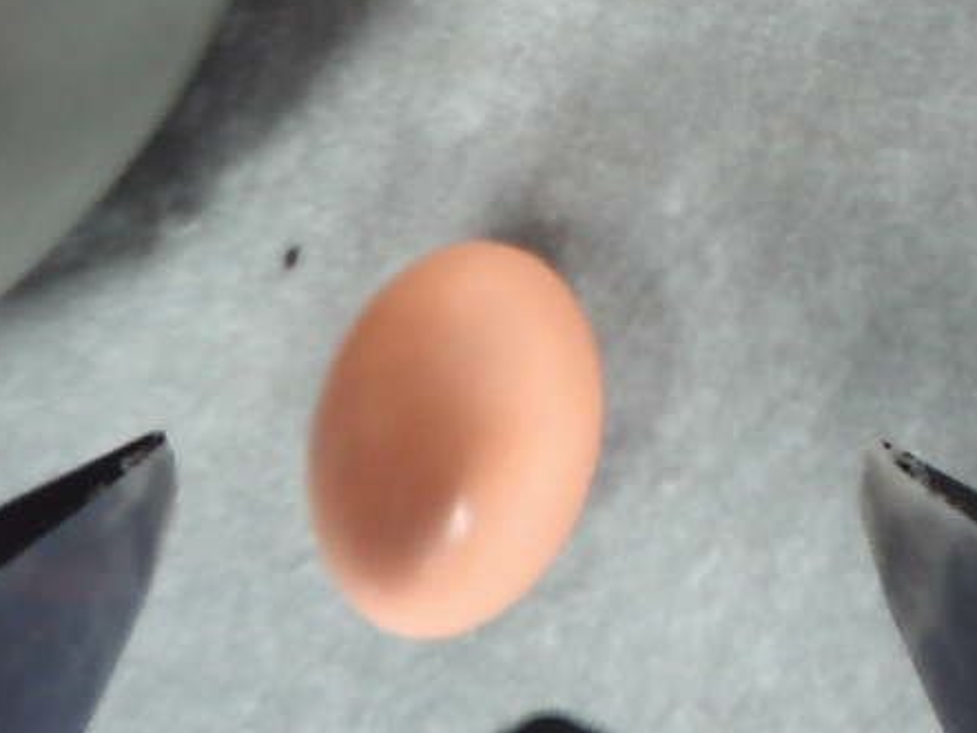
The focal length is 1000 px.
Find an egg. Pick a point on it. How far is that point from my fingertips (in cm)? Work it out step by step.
Where the fingertips would meet: at (537, 461), depth ≈ 13.4 cm
Egg: at (457, 439), depth ≈ 13.8 cm
Ahead = object depth − fingertip depth = 13.8 − 13.4 = 0.4 cm
Right of the fingertips ≈ -1.1 cm
Down from the fingertips ≈ -0.2 cm
Straight-line distance = √(ahead² + right² + down²) = √(0.4² + (-1.1)² + (-0.2)²) = 1.2 cm
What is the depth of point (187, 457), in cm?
17.9
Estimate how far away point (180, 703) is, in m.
0.176
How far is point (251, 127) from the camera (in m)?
0.181
